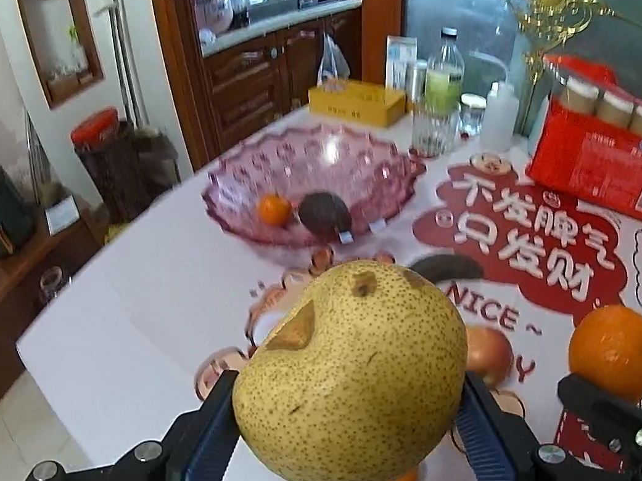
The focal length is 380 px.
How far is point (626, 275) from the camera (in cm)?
44.8
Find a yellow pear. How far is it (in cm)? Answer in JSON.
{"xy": [348, 392], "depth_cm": 8.3}
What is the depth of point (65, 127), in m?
1.15
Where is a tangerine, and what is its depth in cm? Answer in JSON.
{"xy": [612, 345], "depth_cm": 12.1}
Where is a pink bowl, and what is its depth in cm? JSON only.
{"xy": [297, 162], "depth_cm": 56.2}
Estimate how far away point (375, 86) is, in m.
0.72
